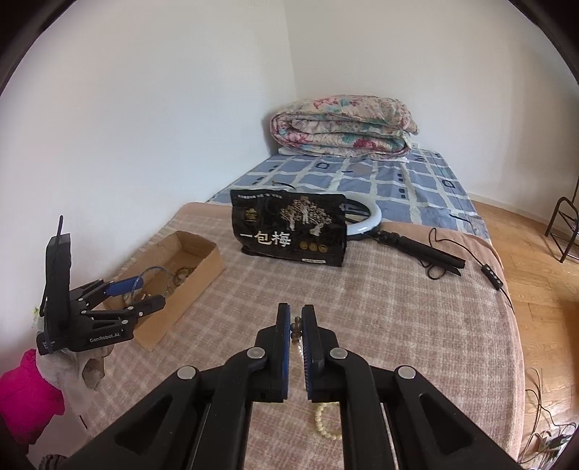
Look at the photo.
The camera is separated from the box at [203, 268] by 40.6 cm.
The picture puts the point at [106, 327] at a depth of 14.6 cm.
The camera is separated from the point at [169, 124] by 56.5 cm.
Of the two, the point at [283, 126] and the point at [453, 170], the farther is the point at [453, 170].
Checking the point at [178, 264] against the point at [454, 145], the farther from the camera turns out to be the point at [454, 145].
